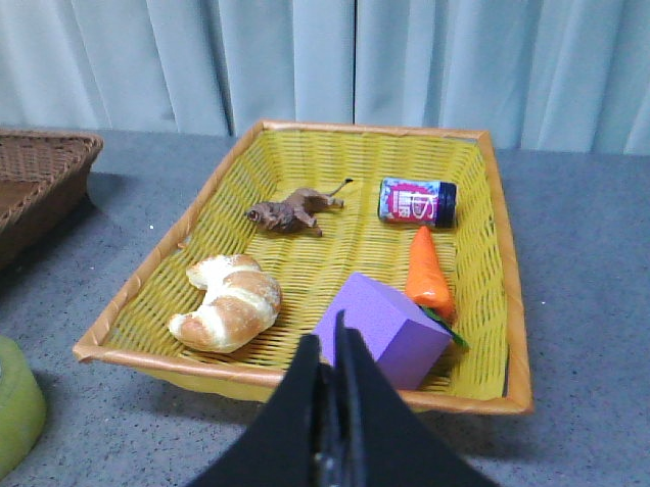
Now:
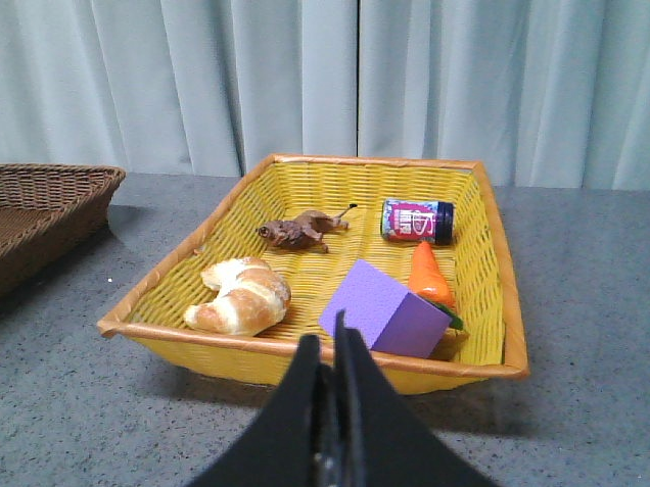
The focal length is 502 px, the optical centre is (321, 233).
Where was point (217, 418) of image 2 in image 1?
[206, 437]
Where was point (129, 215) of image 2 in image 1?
[111, 186]
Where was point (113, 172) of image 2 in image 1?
[90, 141]
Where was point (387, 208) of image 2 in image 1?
[385, 190]
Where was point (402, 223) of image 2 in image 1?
[400, 206]
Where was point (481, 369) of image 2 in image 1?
[482, 405]
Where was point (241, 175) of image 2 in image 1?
[229, 136]
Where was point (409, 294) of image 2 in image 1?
[407, 319]
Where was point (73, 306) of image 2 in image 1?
[53, 300]
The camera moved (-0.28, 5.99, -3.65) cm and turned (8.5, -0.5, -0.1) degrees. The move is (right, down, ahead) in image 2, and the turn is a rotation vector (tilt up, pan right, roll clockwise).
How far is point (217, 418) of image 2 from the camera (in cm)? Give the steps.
In image 1: (206, 437)
Lens distortion: small
With the camera's turn undone = (206, 437) rotated by (-8.5, 0.5, 0.1) degrees = (202, 529)
Disparity in y = 529 − 418 = 111 px
Pixels from centre = 529 − 233 = 296 px
Depth = (focal length × move down − pixels from centre × move ahead) ÷ disparity = (502 × 5.99 − 296 × (-3.65)) ÷ 111 = (3006.98 − (-1080.4)) ÷ 111 = 4087.38 ÷ 111 = 36.8 cm
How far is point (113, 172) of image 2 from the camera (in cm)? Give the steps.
In image 1: (90, 141)
Lens distortion: small
With the camera's turn undone = (90, 141) rotated by (-8.5, 0.5, 0.1) degrees = (99, 216)
Disparity in y = 216 − 172 = 44 px
Pixels from centre = 216 − 233 = -17 px
Depth = (focal length × move down − pixels from centre × move ahead) ÷ disparity = (502 × 5.99 − (-17) × (-3.65)) ÷ 44 = (3006.98 − 62.05) ÷ 44 = 2944.93 ÷ 44 = 66.9 cm
